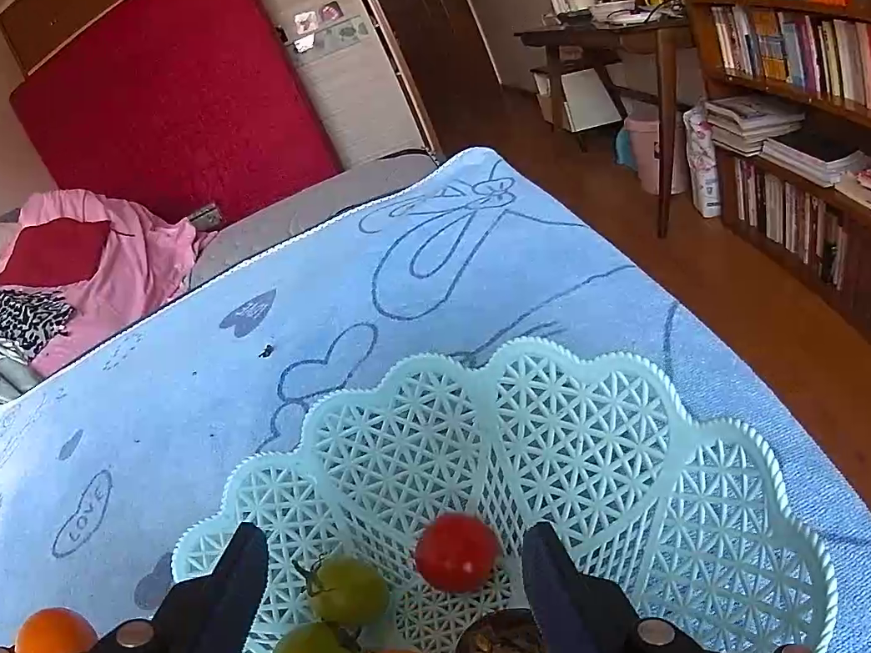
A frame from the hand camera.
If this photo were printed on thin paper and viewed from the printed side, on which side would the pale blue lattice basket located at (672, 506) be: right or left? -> Right.
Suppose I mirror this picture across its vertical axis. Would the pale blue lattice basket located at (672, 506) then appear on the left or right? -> Left.
